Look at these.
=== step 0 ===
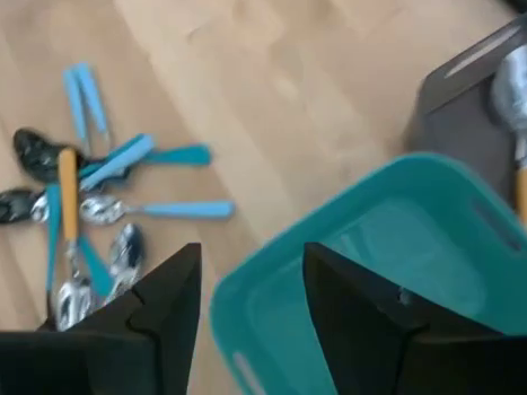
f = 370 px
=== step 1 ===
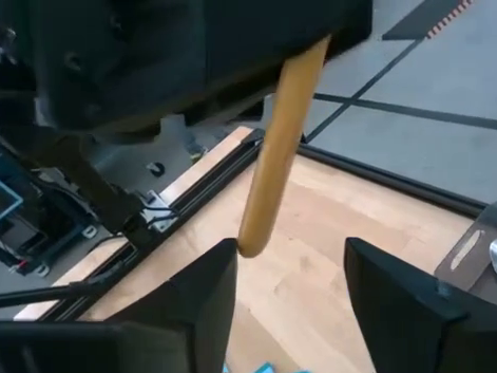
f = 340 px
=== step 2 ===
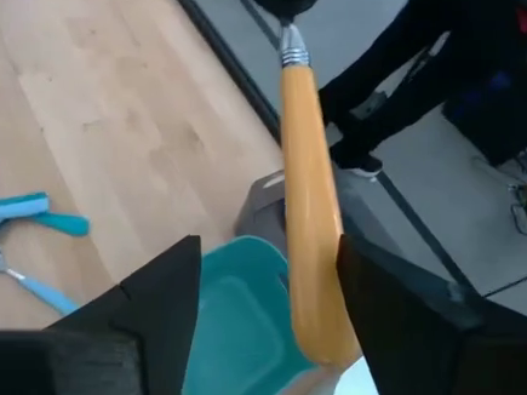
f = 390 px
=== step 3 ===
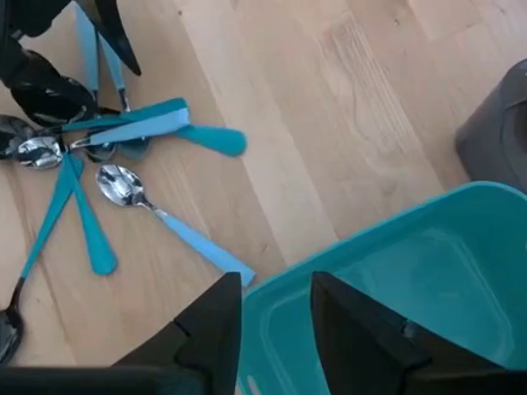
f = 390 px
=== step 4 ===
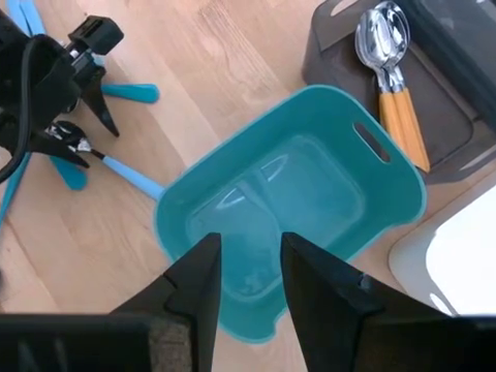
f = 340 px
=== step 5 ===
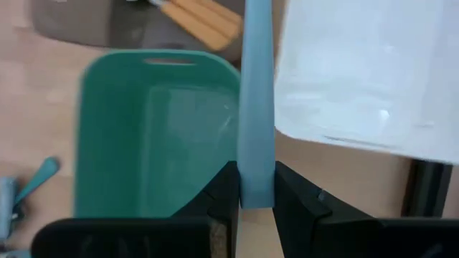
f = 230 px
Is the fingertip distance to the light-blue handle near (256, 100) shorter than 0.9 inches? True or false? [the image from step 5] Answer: False.
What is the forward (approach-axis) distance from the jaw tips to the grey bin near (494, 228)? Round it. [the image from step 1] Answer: 10 inches.
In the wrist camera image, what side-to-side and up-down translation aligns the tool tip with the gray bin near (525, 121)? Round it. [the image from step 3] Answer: 9 inches right / 1 inch up.
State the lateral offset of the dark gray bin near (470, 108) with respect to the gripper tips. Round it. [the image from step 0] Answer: 8 inches right.
